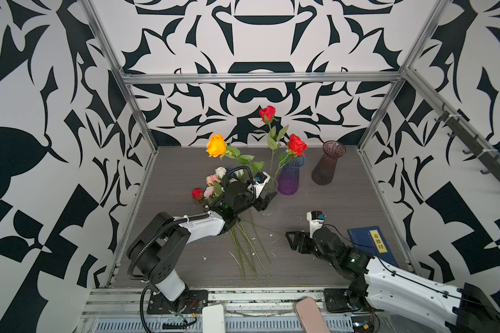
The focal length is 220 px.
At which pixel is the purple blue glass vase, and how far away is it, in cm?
(287, 179), 107.2 cm
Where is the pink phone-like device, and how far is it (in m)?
(307, 310), 0.717 m
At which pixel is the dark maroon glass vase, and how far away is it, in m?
(323, 172), 1.017 m
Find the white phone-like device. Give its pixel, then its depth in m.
(213, 327), 0.663 m
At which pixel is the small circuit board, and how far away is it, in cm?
(361, 325), 71.9 cm
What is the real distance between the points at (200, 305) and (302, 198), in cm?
60.6
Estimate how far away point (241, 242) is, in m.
0.893
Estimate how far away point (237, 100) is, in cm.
107.3
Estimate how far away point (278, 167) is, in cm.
82.3
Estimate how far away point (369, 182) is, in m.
1.126
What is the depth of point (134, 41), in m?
0.864
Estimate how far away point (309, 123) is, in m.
1.175
